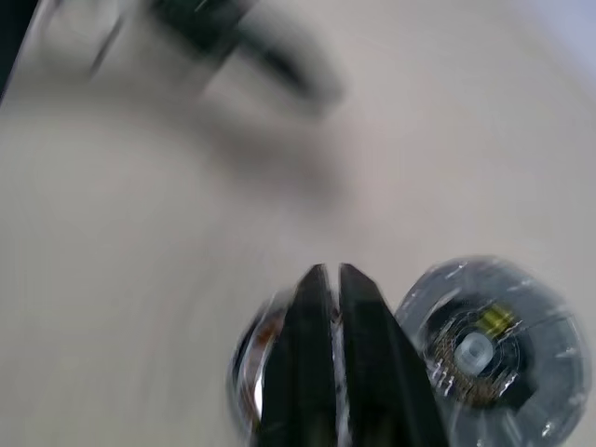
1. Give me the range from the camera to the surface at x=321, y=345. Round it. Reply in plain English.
The surface at x=321, y=345 lies at roughly 7 centimeters from the camera.
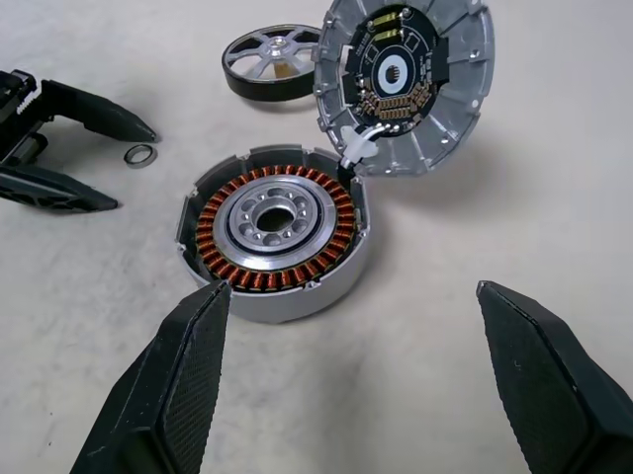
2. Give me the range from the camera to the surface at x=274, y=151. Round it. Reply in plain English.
The surface at x=274, y=151 lies at roughly 20 centimeters from the camera.
